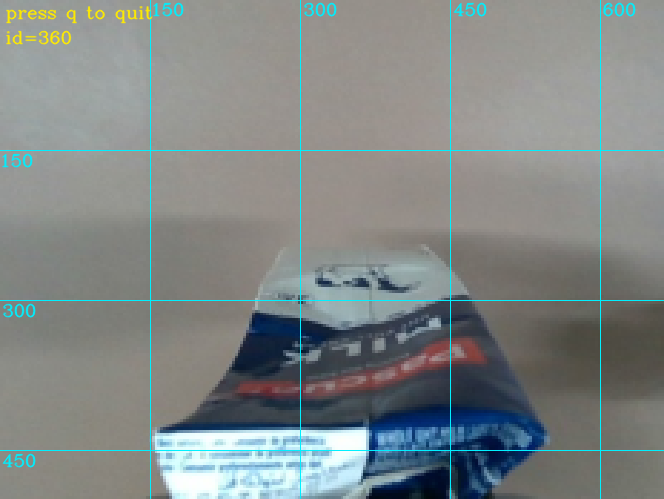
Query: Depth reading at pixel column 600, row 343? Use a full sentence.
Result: Along the camera's viewing axis, pixel column 600, row 343 is 47.3 centimeters out.
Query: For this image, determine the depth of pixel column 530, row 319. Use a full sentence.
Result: The z-distance from the camera to pixel column 530, row 319 is 46.7 centimeters.
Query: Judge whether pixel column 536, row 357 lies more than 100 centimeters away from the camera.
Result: Nope
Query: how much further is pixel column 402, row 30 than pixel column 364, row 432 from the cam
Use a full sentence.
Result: The front-to-back separation from pixel column 364, row 432 back to pixel column 402, row 30 is 32.4 centimeters.
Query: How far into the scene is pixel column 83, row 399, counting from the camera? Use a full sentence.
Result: By my estimate, pixel column 83, row 399 is 46.3 centimeters from the camera.
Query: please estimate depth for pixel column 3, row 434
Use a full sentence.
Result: By my estimate, pixel column 3, row 434 is 46.5 centimeters from the camera.
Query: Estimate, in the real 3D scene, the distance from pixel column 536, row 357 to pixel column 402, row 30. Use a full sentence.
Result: The distance separating pixel column 536, row 357 and pixel column 402, row 30 is roughly 27.1 centimeters.
